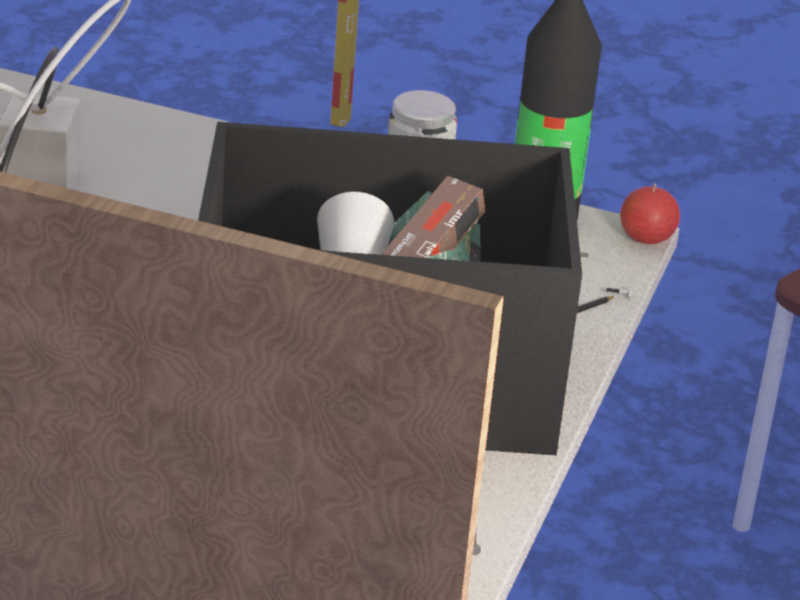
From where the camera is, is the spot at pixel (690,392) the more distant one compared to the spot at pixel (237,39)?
no
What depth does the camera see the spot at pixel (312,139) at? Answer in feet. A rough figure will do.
8 ft
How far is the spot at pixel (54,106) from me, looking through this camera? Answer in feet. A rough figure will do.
8 ft
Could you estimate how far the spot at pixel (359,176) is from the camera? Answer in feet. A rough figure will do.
8 ft
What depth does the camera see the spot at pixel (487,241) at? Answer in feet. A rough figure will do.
8 ft
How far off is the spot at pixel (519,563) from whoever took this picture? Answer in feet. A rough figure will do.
7 ft
